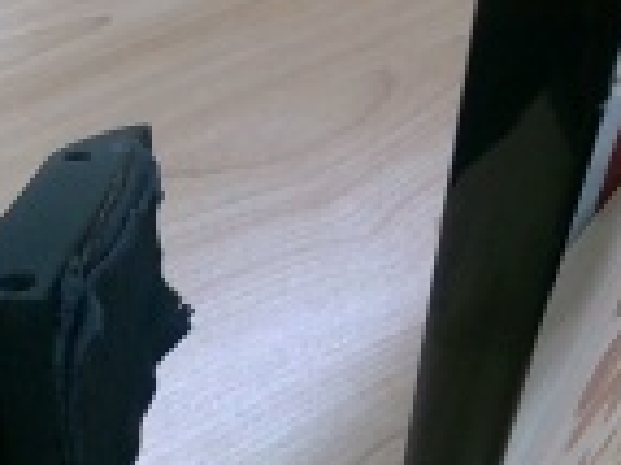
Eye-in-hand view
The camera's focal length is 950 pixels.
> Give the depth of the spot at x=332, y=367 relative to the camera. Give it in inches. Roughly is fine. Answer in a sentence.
From the lens, the spot at x=332, y=367 is about 10 in away.
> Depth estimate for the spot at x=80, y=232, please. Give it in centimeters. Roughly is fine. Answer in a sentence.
The depth of the spot at x=80, y=232 is 8 cm.
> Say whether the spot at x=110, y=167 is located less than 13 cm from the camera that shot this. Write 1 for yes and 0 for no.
1
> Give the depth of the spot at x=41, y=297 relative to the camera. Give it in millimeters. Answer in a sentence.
The spot at x=41, y=297 is at a depth of 73 mm.
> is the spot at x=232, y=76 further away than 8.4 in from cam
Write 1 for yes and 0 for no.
1
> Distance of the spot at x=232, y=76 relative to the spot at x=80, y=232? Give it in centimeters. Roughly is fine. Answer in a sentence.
The estimated distance from the spot at x=232, y=76 to the spot at x=80, y=232 is 22 cm.
